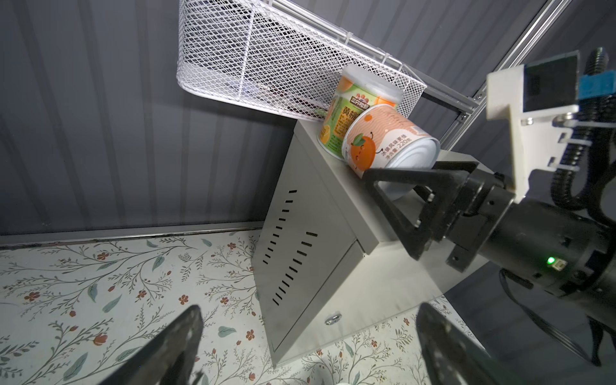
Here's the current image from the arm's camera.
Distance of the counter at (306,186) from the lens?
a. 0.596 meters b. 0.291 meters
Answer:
b
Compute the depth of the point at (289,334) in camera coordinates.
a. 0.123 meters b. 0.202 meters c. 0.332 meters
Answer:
c
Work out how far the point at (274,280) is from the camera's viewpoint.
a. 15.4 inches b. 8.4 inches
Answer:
a
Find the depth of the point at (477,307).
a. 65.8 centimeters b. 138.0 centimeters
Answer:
a
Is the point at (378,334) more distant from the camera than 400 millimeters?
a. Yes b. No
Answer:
a
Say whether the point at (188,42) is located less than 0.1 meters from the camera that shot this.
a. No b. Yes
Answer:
a
